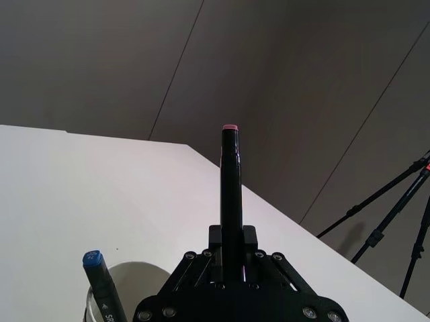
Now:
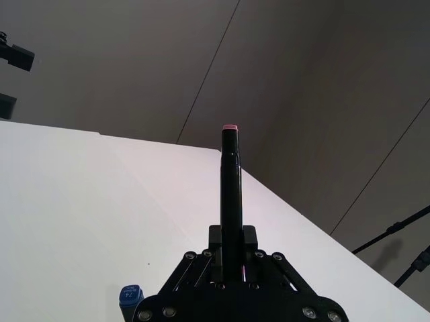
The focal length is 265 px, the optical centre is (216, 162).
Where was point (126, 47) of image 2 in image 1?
[90, 44]
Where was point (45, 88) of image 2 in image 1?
[4, 87]
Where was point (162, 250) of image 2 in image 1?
[131, 237]
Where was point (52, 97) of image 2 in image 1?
[12, 96]
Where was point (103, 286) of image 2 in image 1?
[75, 269]
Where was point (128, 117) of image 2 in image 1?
[95, 115]
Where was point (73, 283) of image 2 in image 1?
[46, 268]
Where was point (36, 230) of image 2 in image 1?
[6, 223]
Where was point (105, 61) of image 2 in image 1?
[68, 58]
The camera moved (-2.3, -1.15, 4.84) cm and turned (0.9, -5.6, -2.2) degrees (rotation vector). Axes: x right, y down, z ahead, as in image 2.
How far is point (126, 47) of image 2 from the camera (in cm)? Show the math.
Match in image 1: (90, 44)
Lens distortion: small
Corrected for the turn = (90, 44) rotated by (-0.9, 5.6, 2.2) degrees = (125, 49)
Parallax in y = 49 - 47 = 2 px, too small to triangulate
Depth ~ 132.7 cm
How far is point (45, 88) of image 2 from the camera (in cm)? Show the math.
Match in image 1: (4, 87)
Lens distortion: small
Corrected for the turn = (4, 87) rotated by (-0.9, 5.6, 2.2) degrees = (47, 89)
Parallax in x = 47 - 45 = 2 px, too small to triangulate
Depth ~ 116.7 cm
